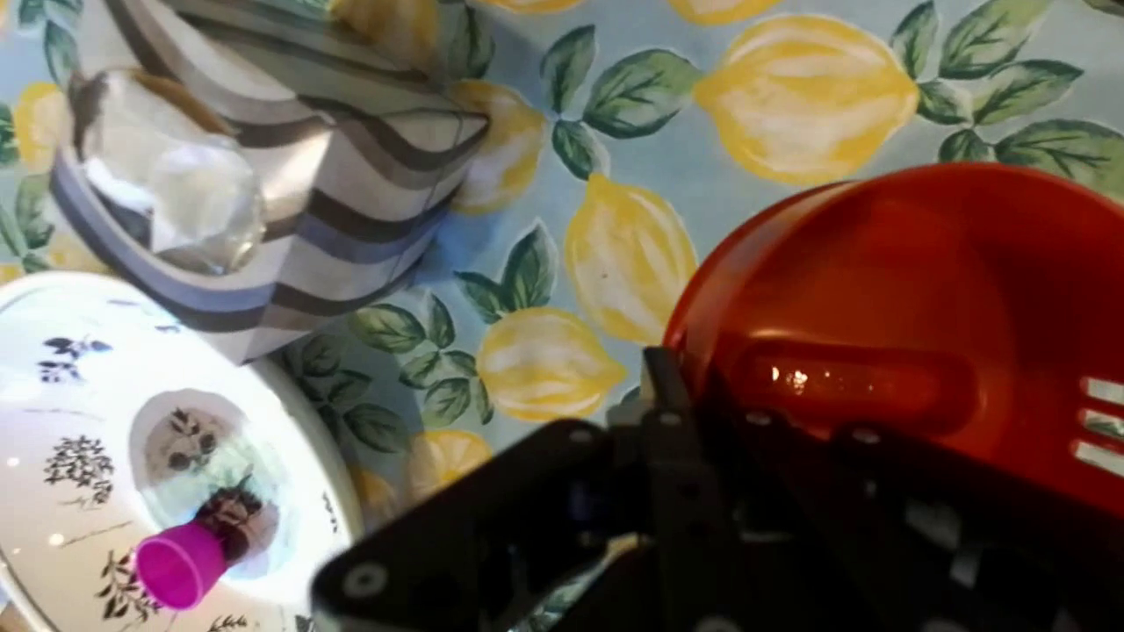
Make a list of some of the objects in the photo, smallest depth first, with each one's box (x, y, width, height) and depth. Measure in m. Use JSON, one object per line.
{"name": "striped paper bag", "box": [51, 0, 437, 363], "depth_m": 0.241}
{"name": "pink plastic cup", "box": [135, 522, 92, 89], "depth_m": 0.446}
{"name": "white floral plate", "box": [0, 272, 361, 360], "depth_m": 0.468}

